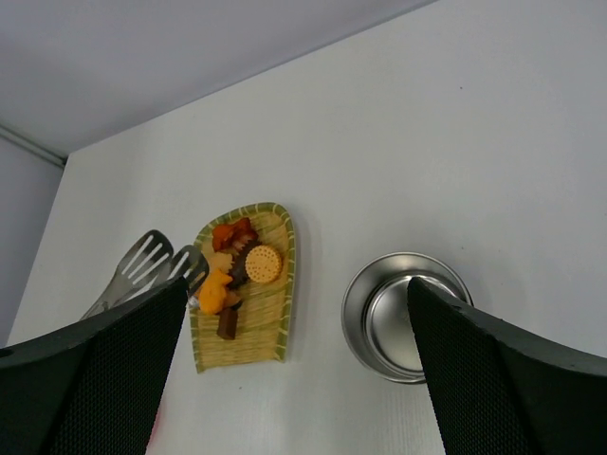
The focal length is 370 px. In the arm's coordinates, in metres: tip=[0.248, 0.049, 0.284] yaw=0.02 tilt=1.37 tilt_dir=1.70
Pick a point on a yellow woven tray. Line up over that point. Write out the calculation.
Yellow woven tray: at (264, 315)
Going straight down, the gripper lands at: (423, 362)
Offset right in the picture: about -0.179 m
Offset up in the picture: about 0.063 m
Picture right, in the arm's axes = (cos(yaw), sin(yaw)) = (cos(0.02), sin(0.02)) = (1.000, 0.020)
Picture up, in the arm's axes = (-sin(yaw), cos(yaw)) = (-0.020, 1.000)
Move = offset right * picture right + offset up * picture up = -0.179 * (1.000, 0.020) + 0.063 * (-0.020, 1.000) = (-0.180, 0.059) m
New position = tip + move = (0.248, 0.049) + (-0.180, 0.059) = (0.068, 0.108) m
Distance to move = sqrt((-0.180)^2 + 0.059^2) = 0.189 m
Lined up to begin with (within 0.02 m)? 0.189 >= 0.02, so no
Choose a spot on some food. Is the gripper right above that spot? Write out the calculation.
Food: at (264, 263)
Going straight down, the gripper lands at: (423, 362)
Offset right in the picture: about -0.173 m
Offset up in the picture: about 0.124 m
Picture right, in the arm's axes = (cos(yaw), sin(yaw)) = (cos(0.02), sin(0.02)) = (1.000, 0.020)
Picture up, in the arm's axes = (-sin(yaw), cos(yaw)) = (-0.020, 1.000)
Move = offset right * picture right + offset up * picture up = -0.173 * (1.000, 0.020) + 0.124 * (-0.020, 1.000) = (-0.175, 0.121) m
New position = tip + move = (0.248, 0.049) + (-0.175, 0.121) = (0.073, 0.170) m
Distance to move = sqrt((-0.175)^2 + 0.121^2) = 0.213 m
Lined up (within 0.02 m)? 0.213 >= 0.02, so no
